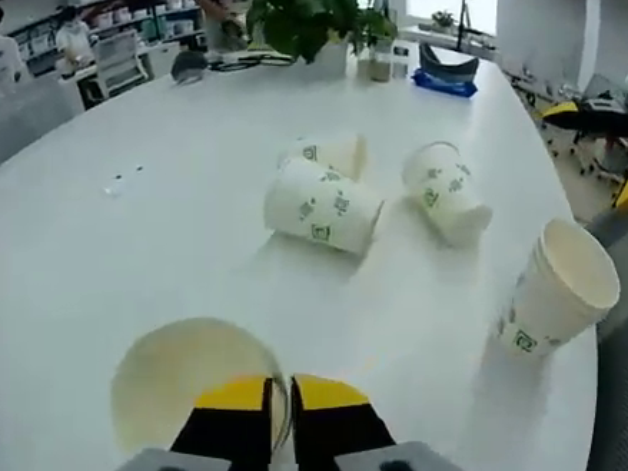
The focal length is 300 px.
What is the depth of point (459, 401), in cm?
15.3
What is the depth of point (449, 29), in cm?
273.2
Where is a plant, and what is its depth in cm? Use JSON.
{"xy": [301, 16], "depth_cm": 55.4}
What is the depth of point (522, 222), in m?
0.271
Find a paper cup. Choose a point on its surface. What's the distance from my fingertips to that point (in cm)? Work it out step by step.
Where the fingertips would meet: at (271, 351), depth ≈ 12.4 cm
Paper cup: at (316, 205), depth ≈ 23.0 cm
Ahead = object depth - fingertip depth = 23.0 - 12.4 = 10.6 cm
Right of the fingertips ≈ 3.3 cm
Down from the fingertips ≈ -7.3 cm
Straight-line distance = √(ahead² + right² + down²) = √(10.6² + 3.3² + (-7.3)²) = 13.3 cm
